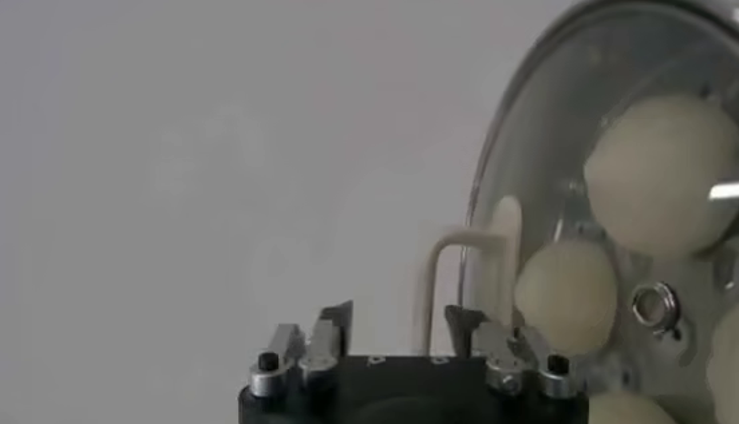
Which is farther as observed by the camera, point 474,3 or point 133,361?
point 474,3

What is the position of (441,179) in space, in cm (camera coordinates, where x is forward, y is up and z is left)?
(56.9, 4.1, -9.3)

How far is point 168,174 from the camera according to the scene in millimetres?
537

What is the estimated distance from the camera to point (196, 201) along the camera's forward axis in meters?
0.54

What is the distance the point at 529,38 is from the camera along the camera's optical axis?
1.926ft

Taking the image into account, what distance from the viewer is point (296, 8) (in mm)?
557

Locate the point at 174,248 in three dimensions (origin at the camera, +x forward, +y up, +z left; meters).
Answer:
(0.534, -0.044, 0.235)

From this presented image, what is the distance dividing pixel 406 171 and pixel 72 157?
40.3 centimetres

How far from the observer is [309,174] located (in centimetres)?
55.3

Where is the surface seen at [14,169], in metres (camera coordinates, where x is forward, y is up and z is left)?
(0.519, 0.050, 0.417)

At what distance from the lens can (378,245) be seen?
1.829ft

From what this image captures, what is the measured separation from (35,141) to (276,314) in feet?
1.15

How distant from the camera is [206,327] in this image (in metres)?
0.53

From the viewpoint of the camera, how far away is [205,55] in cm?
54.6

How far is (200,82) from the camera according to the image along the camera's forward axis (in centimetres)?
54.4

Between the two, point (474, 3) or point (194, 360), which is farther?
point (474, 3)

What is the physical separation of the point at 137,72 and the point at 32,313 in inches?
12.13

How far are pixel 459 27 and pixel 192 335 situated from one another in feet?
1.69

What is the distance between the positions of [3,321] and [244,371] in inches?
11.01

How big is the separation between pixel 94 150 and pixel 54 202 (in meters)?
0.08
